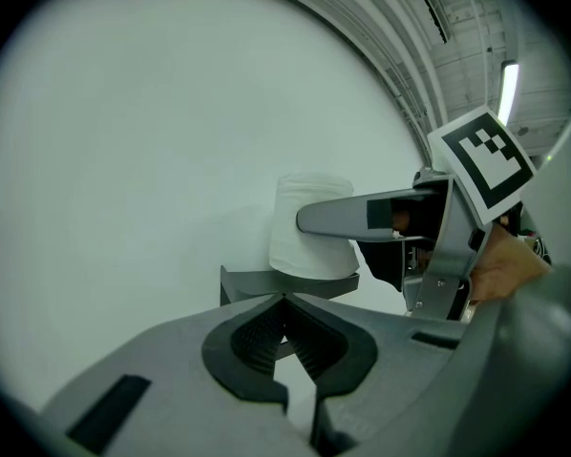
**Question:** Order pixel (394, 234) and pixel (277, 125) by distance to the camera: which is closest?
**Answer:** pixel (394, 234)

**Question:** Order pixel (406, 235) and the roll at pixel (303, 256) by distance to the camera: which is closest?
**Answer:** pixel (406, 235)

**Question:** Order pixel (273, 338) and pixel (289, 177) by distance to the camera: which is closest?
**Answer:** pixel (273, 338)

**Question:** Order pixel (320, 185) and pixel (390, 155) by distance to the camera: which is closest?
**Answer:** pixel (320, 185)

